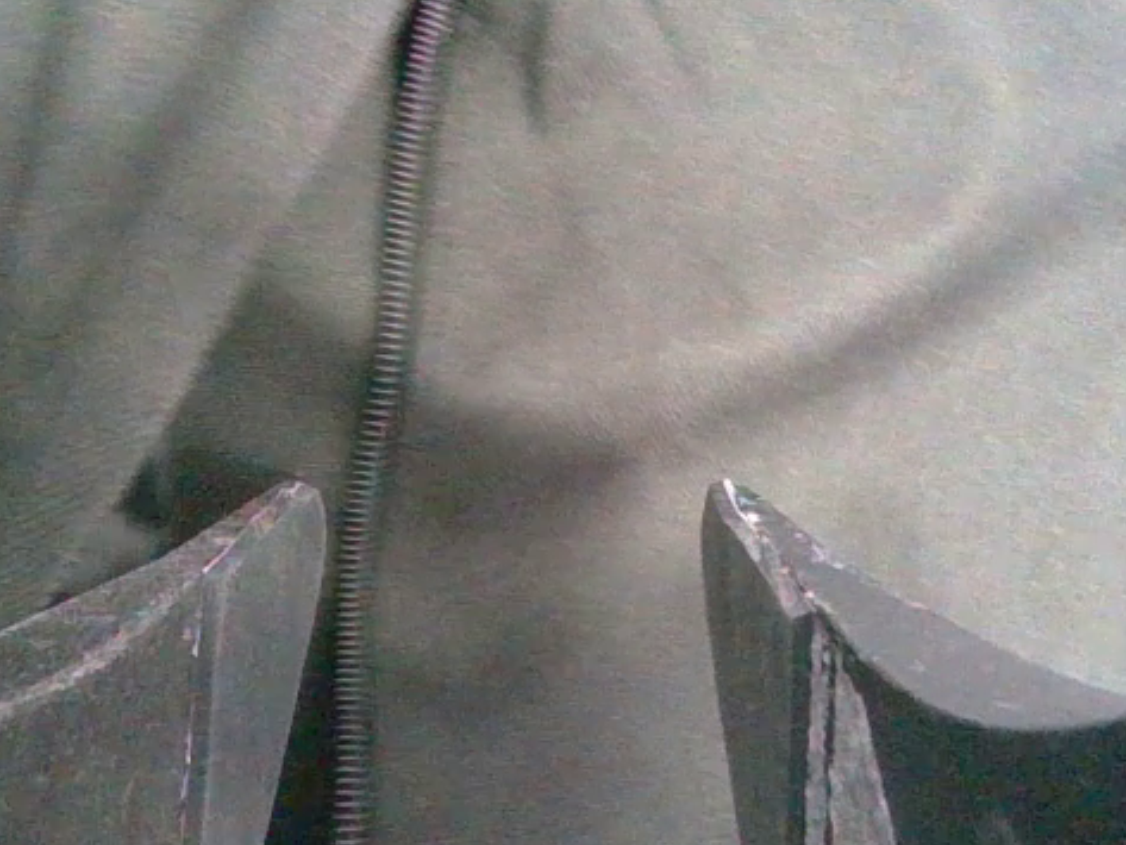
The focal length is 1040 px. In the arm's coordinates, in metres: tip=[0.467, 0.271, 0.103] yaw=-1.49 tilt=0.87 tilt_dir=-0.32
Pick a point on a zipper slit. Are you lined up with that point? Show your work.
Zipper slit: pixel (436, 5)
Going straight down, the gripper lands at: (489, 497)
Error right in the picture ~ -0.006 m
Error up in the picture ~ 0.071 m
Picture right, in the arm's axes = (cos(yaw), sin(yaw)) = (cos(-1.49), sin(-1.49)) = (0.081, -0.997)
Picture up, in the arm's axes = (-sin(yaw), cos(yaw)) = (0.997, 0.081)
Move = error right * picture right + error up * picture up = -0.006 * (0.081, -0.997) + 0.071 * (0.997, 0.081) = (0.070, 0.012) m
Target = tip + move = (0.467, 0.271) + (0.070, 0.012) = (0.537, 0.283) m
Length of the move = sqrt(0.070**2 + 0.012**2) = 0.071 m
Lined up (within 0.02 m)? 0.071 >= 0.02, so no
